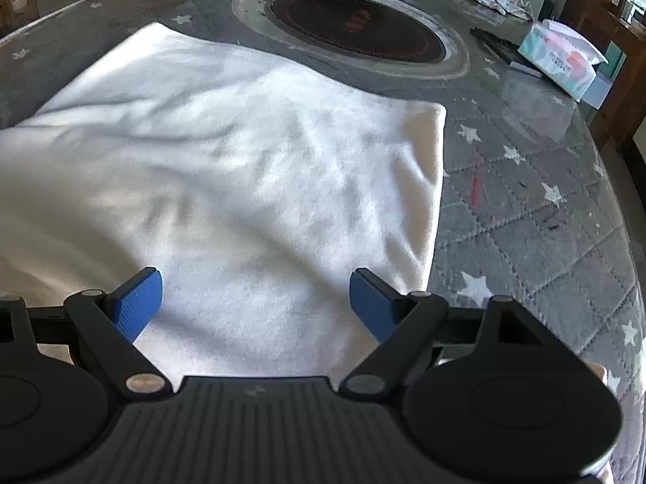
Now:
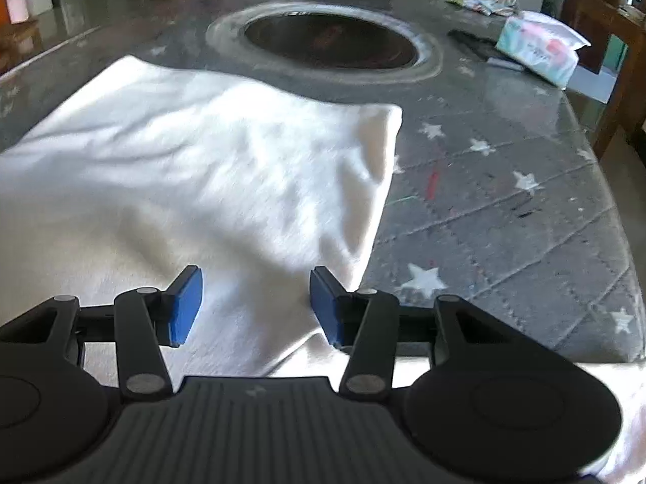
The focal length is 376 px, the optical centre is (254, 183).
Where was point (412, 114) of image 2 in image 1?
[450, 114]
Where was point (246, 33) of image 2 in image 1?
[272, 9]
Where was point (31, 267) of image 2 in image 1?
[66, 267]
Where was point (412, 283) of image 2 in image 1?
[465, 290]
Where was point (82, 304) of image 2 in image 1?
hidden
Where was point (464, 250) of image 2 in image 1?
[506, 259]
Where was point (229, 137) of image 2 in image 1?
[279, 122]
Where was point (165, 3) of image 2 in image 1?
out of view
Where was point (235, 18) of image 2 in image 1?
out of view
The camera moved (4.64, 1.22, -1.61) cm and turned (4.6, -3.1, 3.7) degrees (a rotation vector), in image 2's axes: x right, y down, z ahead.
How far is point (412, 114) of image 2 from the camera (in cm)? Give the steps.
In image 1: (450, 114)
Lens distortion: too large to triangulate
Depth ≈ 31.1 cm
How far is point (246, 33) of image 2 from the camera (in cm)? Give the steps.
In image 1: (272, 9)
Lens distortion: too large to triangulate
Depth ≈ 46.9 cm
